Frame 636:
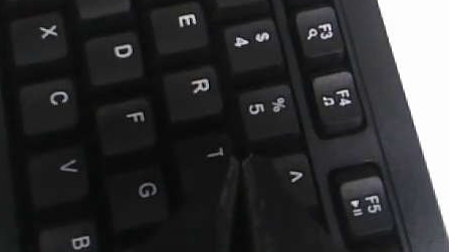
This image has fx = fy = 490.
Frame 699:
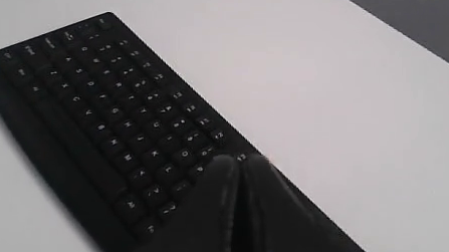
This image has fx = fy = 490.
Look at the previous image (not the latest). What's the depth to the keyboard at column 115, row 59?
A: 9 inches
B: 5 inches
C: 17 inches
B
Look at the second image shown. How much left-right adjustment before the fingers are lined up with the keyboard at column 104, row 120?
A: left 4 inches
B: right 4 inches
A
